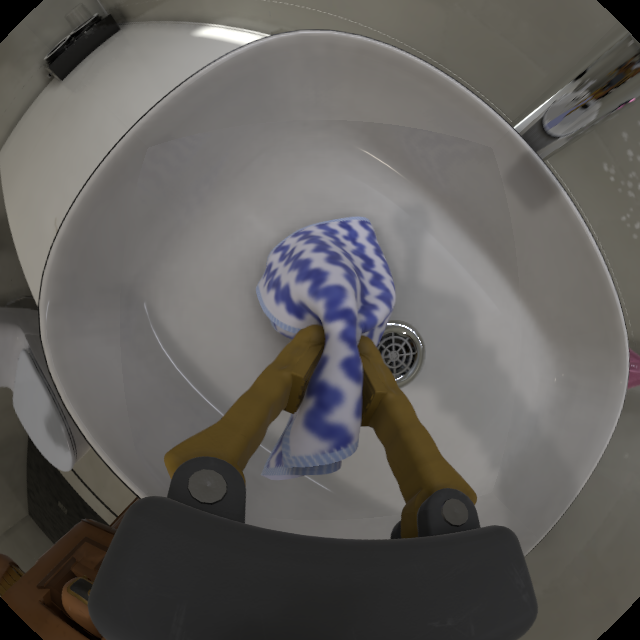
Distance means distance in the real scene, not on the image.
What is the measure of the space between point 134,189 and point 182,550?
195mm

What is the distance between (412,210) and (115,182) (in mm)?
240

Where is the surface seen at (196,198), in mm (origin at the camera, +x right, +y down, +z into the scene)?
(-103, -102, 179)

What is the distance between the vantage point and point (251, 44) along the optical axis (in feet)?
0.317

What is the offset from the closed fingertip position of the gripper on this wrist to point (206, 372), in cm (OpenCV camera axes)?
(-10.5, 2.8, 6.8)

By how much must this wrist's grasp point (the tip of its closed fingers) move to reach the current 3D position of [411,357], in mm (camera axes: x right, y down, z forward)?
(75, 16, 84)

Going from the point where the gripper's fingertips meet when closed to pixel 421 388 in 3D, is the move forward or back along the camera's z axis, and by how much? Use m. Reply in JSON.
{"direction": "forward", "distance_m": 0.085}

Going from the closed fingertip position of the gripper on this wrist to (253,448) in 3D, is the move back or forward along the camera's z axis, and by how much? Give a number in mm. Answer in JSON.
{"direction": "back", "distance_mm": 61}

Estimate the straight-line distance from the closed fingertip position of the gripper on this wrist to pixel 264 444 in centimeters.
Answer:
12.5

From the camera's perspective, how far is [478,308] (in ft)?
0.710

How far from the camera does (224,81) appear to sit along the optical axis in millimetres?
113

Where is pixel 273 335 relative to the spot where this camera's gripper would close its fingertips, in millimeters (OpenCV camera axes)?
(-46, -5, 76)

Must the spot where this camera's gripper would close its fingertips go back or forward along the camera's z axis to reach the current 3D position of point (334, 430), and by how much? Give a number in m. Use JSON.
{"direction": "back", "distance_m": 0.049}

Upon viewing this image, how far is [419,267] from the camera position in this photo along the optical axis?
214 millimetres

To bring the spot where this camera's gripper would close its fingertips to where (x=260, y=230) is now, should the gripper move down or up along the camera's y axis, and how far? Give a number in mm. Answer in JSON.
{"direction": "up", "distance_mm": 95}

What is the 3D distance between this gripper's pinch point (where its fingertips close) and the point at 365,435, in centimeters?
12.4

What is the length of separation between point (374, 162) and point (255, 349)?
20.1cm

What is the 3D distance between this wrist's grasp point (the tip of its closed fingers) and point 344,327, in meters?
0.031

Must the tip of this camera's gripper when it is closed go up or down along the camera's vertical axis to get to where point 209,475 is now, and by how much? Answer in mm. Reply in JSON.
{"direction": "down", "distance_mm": 18}

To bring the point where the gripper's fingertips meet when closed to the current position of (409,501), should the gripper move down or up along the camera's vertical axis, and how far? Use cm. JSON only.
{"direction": "down", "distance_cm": 4.0}
